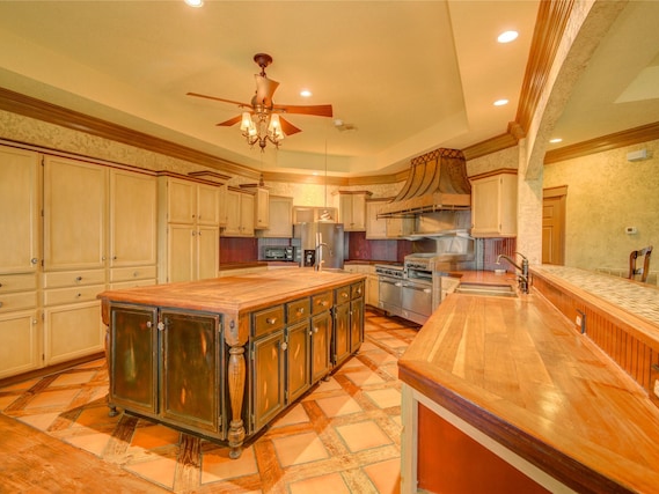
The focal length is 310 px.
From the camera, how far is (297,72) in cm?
310

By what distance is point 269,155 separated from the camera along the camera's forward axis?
5635 mm

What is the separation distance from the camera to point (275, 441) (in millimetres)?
1995

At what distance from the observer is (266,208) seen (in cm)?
572

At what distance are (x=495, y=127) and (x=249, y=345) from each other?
372 cm

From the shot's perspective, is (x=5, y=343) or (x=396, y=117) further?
(x=396, y=117)

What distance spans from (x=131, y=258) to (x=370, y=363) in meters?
2.86

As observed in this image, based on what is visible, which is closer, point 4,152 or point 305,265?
point 4,152

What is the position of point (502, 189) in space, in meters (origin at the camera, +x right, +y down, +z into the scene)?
(2.10, -0.71, 3.82)

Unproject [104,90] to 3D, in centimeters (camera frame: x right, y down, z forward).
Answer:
(-226, -157, 318)

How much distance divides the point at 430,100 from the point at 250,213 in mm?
3334

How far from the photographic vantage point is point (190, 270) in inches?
160

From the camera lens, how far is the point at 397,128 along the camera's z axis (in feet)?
15.2

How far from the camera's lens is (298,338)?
7.60 feet

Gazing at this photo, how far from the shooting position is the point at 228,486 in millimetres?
1618

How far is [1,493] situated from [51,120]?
318cm

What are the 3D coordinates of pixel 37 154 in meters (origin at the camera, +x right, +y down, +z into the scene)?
(-2.58, -0.82, 2.80)

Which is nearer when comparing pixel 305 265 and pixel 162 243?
pixel 162 243

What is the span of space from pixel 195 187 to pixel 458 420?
161 inches

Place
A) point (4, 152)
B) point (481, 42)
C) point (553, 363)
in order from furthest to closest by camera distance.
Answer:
point (4, 152)
point (481, 42)
point (553, 363)

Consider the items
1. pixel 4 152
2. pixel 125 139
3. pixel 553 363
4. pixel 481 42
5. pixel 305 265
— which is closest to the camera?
pixel 553 363

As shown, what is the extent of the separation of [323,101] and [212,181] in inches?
75.2

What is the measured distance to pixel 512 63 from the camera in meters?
2.39
